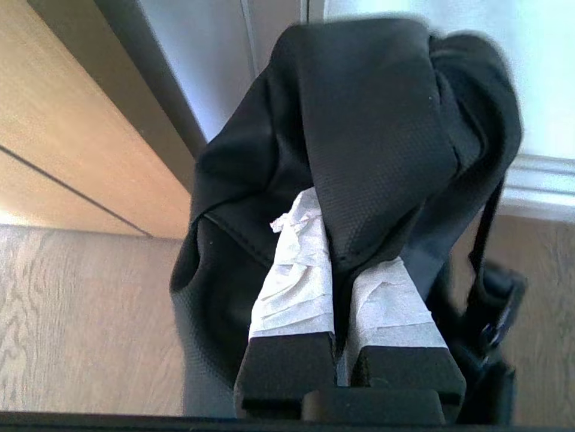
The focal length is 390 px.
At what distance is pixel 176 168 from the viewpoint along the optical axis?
16.27 inches

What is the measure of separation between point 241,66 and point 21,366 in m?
0.698

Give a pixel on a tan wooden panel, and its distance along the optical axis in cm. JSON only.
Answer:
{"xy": [32, 108], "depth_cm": 30.2}

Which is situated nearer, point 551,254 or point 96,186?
point 96,186

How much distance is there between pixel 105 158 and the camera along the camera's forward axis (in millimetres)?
383

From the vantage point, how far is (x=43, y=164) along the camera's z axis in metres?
0.421

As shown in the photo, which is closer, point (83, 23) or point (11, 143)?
point (83, 23)

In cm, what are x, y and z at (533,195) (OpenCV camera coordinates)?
(46.7, -3.9, 72.3)

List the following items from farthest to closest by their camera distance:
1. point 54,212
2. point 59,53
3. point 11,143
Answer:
1. point 54,212
2. point 11,143
3. point 59,53

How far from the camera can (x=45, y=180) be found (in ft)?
1.547

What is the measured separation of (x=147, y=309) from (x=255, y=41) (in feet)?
1.824

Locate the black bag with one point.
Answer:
[367, 120]

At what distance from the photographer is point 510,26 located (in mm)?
806

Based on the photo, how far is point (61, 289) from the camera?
758mm

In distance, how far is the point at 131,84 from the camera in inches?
11.97

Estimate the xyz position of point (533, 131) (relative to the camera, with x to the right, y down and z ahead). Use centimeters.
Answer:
(48.3, -16.7, 75.0)

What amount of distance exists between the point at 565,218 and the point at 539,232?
2.15 inches

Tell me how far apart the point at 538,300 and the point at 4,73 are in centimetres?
86.7

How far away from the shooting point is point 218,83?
0.445 m
